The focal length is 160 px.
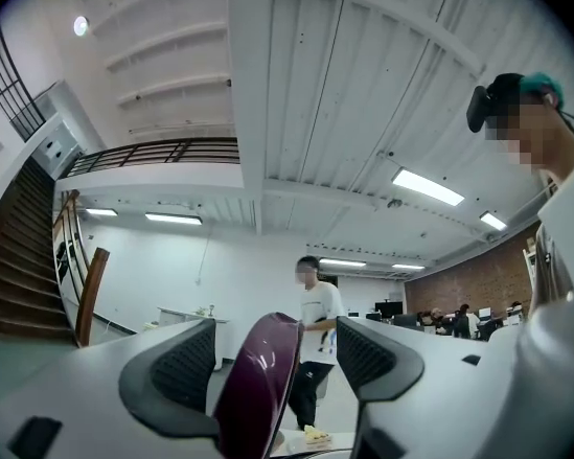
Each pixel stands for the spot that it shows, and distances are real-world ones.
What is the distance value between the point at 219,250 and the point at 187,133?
4824 millimetres

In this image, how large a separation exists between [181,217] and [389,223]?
381.0 centimetres

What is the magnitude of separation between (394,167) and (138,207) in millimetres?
4735

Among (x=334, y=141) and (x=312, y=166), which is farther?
(x=312, y=166)

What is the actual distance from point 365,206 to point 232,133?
15.974 ft

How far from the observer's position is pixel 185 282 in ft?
8.12

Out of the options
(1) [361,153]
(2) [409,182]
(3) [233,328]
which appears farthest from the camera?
(3) [233,328]

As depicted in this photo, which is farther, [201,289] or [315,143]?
[201,289]

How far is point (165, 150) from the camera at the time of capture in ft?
8.10

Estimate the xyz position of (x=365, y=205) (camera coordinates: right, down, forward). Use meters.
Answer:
(1.124, -0.354, 2.162)

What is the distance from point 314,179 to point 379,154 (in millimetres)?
863

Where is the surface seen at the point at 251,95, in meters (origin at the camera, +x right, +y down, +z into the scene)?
(-0.259, -1.047, 1.023)

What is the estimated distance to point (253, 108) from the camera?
1.11 metres

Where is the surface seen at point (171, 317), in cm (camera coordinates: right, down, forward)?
(-165.4, 125.1, 175.4)

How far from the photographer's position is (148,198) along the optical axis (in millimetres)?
2430

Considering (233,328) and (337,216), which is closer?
(233,328)

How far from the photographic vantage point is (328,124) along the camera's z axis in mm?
1435

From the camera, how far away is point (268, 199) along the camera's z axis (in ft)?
8.24

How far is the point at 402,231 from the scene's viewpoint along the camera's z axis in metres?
3.03

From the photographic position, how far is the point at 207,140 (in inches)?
103.21

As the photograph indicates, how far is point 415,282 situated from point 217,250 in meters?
6.82

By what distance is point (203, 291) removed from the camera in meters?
2.46

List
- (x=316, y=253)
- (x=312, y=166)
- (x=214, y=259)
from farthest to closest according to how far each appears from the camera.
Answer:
1. (x=316, y=253)
2. (x=214, y=259)
3. (x=312, y=166)
